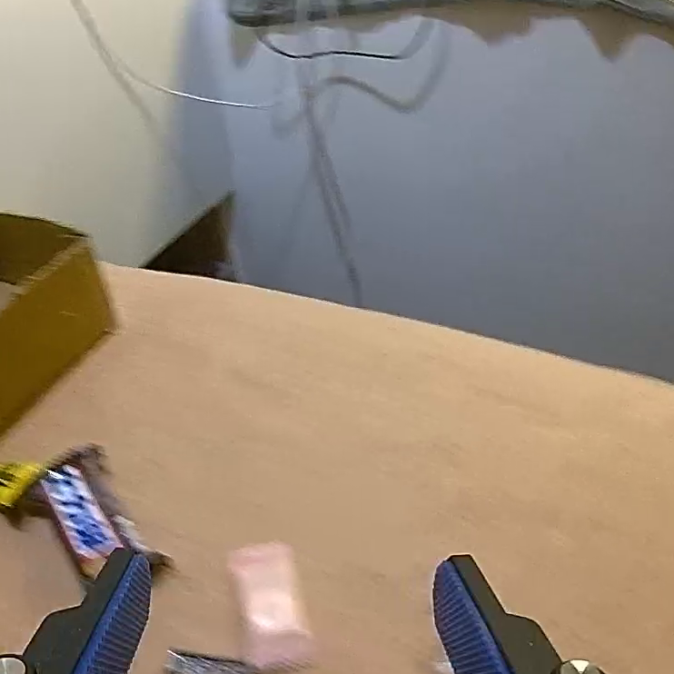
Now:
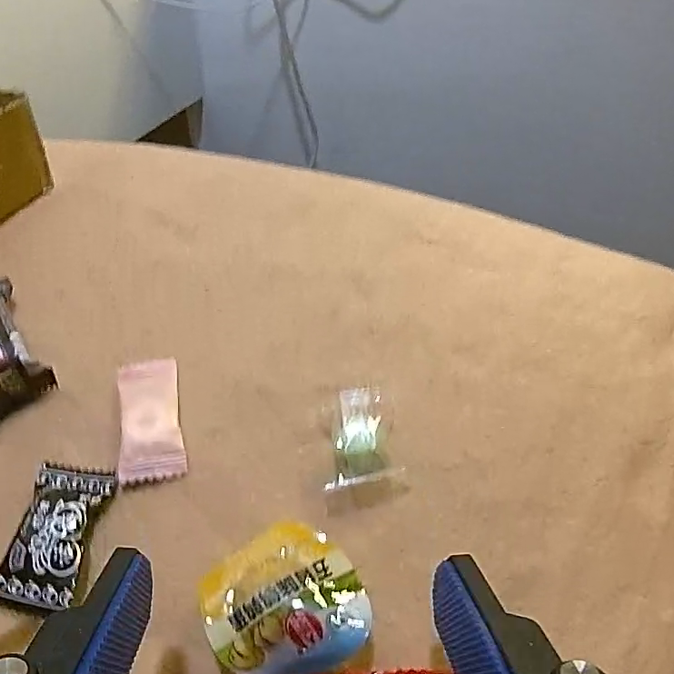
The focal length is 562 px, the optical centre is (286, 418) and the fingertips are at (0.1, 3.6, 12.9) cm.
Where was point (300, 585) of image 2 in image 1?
out of view
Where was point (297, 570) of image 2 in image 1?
out of view
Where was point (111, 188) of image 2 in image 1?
[179, 332]
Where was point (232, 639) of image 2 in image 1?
out of view
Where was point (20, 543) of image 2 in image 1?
out of view
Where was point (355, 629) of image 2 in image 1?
out of view
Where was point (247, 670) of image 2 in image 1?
out of view
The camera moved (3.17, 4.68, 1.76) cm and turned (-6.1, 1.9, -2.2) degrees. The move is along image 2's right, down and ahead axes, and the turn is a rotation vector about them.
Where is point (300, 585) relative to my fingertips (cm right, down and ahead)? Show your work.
Match in image 1: out of view, so can't triangulate
Depth: about 13.4 cm
Right of the camera = (x - centre x) * depth / focal length = (300 - 286) * 13.4 / 562 = 0.3 cm
Down from the camera = (y - centre y) * depth / focal length = (585 - 418) * 13.4 / 562 = 4.0 cm
From the fingertips = (right, down, depth) - fingertips = (0.3, 4.0, 13.4) - (0.1, 3.6, 12.9) = (0.2, 0.4, 0.5) cm
Between the fingers? yes
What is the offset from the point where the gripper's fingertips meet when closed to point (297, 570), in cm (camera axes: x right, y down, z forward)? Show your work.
Match in image 1: out of view, so can't triangulate
Depth: about 13.7 cm
Right of the camera = (x - centre x) * depth / focal length = (297 - 286) * 13.7 / 562 = 0.3 cm
Down from the camera = (y - centre y) * depth / focal length = (570 - 418) * 13.7 / 562 = 3.7 cm
From the fingertips = (right, down, depth) - fingertips = (0.3, 3.7, 13.7) - (0.1, 3.6, 12.9) = (0.2, 0.1, 0.8) cm
Between the fingers? maybe
